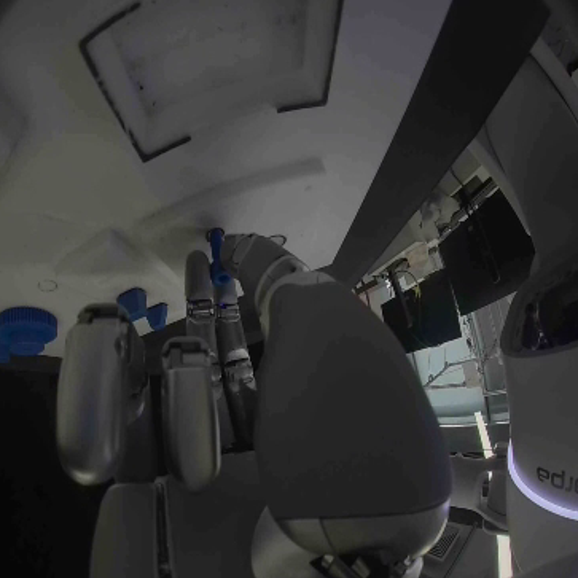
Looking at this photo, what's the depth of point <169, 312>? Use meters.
The depth is 0.203 m.
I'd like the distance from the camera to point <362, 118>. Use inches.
I'd say 4.0 in.
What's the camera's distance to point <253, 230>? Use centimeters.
Depth: 14.7 cm.
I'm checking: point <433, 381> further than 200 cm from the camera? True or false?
True
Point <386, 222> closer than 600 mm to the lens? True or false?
True
